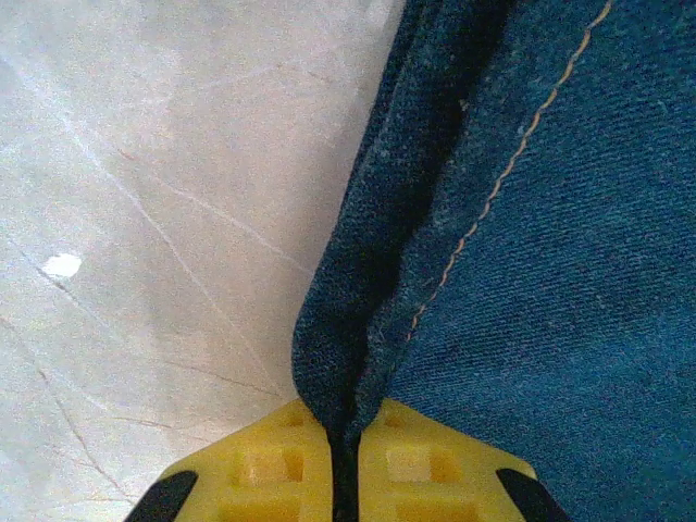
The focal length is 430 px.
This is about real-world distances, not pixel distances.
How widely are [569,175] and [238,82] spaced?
55 mm

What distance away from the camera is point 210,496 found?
0.057 m

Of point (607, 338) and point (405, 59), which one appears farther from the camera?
point (607, 338)

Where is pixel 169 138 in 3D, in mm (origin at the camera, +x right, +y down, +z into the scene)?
(-25, -18, 62)

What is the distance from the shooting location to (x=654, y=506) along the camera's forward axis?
0.124m

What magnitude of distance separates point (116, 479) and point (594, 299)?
10.8 cm

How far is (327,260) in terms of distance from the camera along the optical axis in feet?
0.234

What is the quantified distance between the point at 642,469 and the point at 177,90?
0.475 ft

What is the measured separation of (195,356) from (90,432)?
0.094ft

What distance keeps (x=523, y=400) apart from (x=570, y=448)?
0.094 feet

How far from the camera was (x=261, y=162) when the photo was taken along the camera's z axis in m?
0.066

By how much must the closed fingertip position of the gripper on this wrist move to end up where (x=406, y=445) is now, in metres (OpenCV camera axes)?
(0.010, -0.005, -0.023)

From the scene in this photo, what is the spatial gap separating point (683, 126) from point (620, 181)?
0.039 ft

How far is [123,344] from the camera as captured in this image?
77 millimetres

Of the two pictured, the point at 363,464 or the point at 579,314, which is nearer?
the point at 363,464

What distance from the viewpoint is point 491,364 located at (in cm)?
8.7

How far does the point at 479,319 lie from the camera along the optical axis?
8.2 centimetres

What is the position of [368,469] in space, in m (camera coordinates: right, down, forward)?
(0.004, 0.031, 0.063)

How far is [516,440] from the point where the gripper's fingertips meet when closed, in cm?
4.3

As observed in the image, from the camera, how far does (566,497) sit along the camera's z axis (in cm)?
11.9

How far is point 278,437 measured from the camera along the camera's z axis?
2.85 inches

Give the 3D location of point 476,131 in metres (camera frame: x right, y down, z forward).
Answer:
(0.019, -0.019, 0.061)

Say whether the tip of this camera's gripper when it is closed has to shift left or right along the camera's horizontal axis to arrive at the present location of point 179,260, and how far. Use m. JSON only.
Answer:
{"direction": "left", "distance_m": 0.028}
